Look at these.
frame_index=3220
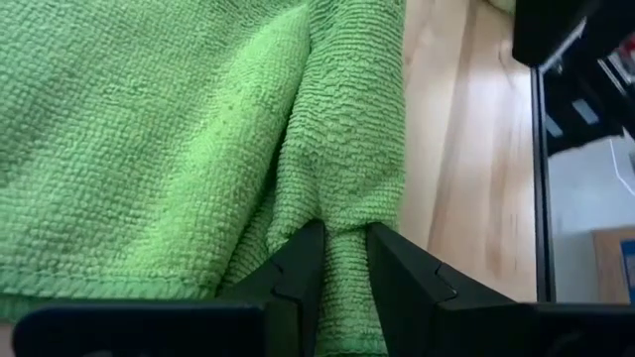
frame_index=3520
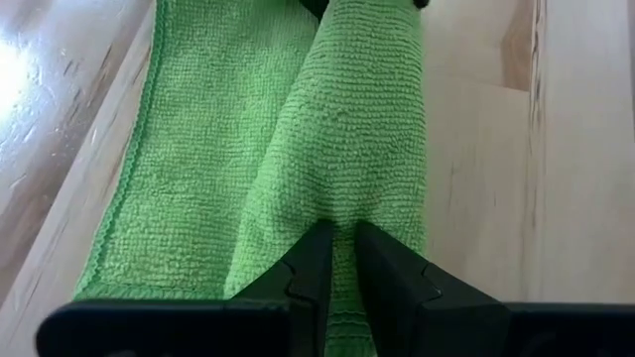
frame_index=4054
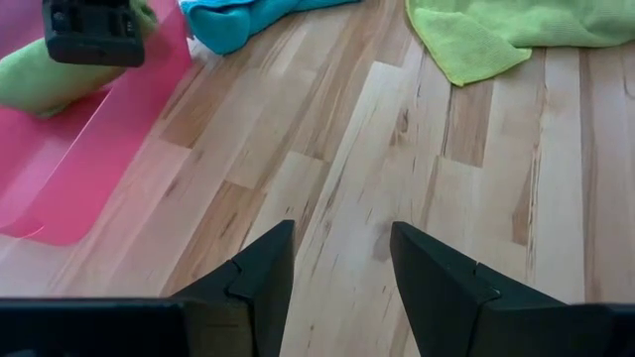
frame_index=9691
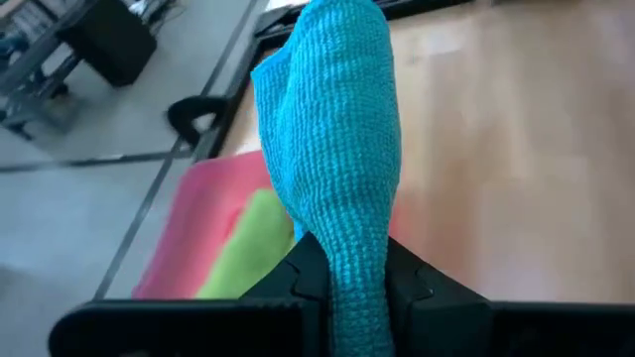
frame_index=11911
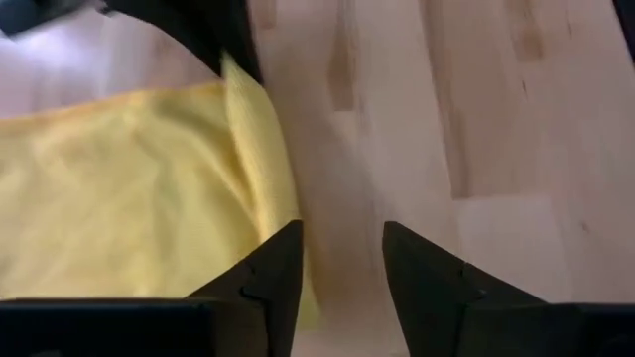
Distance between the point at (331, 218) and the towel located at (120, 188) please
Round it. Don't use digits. Fourteen centimetres.
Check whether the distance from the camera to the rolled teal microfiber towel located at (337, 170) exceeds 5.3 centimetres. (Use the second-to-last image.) Yes.
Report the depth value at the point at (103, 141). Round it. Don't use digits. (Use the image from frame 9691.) Two hundred forty-seven centimetres.
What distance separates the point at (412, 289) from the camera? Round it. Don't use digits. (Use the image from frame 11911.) Eight centimetres.
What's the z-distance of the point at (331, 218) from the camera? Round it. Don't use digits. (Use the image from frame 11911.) Seventeen centimetres.
